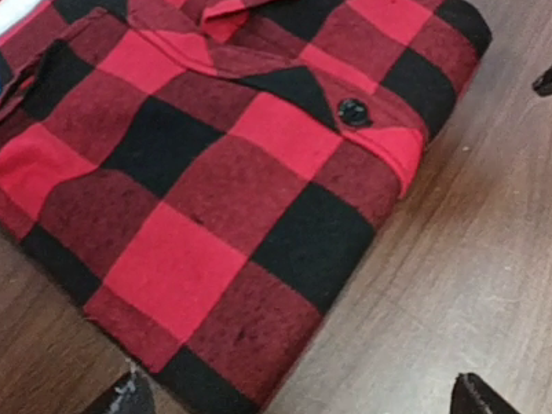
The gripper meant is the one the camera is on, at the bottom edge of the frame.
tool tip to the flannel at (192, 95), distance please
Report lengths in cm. 13.3 cm
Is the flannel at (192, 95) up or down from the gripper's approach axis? up
